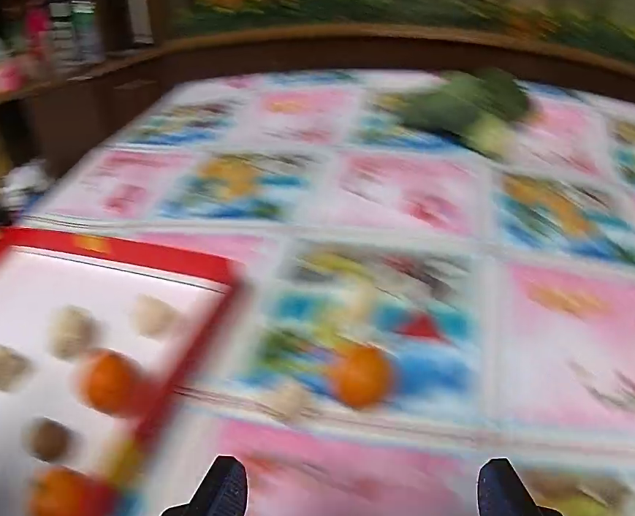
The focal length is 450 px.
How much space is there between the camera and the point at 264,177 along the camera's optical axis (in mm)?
410

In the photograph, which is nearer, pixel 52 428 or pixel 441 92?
pixel 52 428

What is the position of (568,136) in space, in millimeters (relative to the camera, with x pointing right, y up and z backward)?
(277, 151, -444)

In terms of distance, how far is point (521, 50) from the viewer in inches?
41.17

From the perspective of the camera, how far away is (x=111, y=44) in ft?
4.518

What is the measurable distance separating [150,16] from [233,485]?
1.564 m

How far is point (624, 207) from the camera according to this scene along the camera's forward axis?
0.346 m

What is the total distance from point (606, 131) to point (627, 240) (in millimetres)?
207

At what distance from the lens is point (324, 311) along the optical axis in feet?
0.876

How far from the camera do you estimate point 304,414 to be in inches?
8.35

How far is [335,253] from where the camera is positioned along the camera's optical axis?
1.016 feet

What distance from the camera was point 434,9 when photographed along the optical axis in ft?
3.688

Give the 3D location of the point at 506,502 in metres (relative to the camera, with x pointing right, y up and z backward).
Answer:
(0.041, -0.052, -0.081)

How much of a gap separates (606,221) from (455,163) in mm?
150

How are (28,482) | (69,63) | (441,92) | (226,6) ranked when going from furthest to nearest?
(69,63) > (226,6) > (441,92) > (28,482)

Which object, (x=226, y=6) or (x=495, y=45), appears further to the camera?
(x=226, y=6)

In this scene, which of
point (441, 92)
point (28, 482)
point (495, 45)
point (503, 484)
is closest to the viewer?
point (503, 484)

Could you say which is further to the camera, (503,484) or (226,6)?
(226,6)

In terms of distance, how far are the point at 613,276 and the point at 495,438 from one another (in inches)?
6.69

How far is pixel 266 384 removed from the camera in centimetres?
22.9

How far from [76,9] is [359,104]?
60.08 inches

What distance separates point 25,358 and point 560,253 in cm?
38.3

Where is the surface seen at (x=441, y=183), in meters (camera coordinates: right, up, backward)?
(0.106, 0.068, -0.379)
